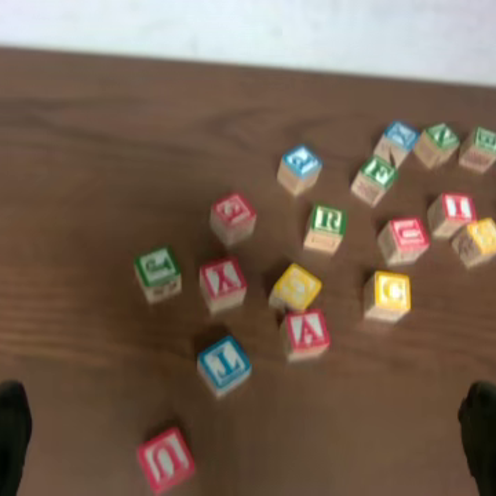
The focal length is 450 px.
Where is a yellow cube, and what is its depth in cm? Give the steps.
Location: (298, 287)
Opposite edges: (284, 308), (307, 272)
Span in the image = √((307 − 284)² + (308 − 272)²) = 43 px
Actual span ≈ 3.5 cm
Depth = focal length × actual span / span in the image = 450 × 3.5 / 43 = 36.6 cm
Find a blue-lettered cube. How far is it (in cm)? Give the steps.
Location: (225, 364)
Opposite edges: (203, 380), (244, 353)
Span in the image = √((244 − 203)² + (380 − 353)²) = 49 px
Actual span ≈ 3.5 cm
Depth = focal length × actual span / span in the image = 450 × 3.5 / 49 = 32.1 cm
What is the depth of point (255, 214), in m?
0.391
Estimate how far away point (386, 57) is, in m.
0.518
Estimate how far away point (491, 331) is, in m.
0.395
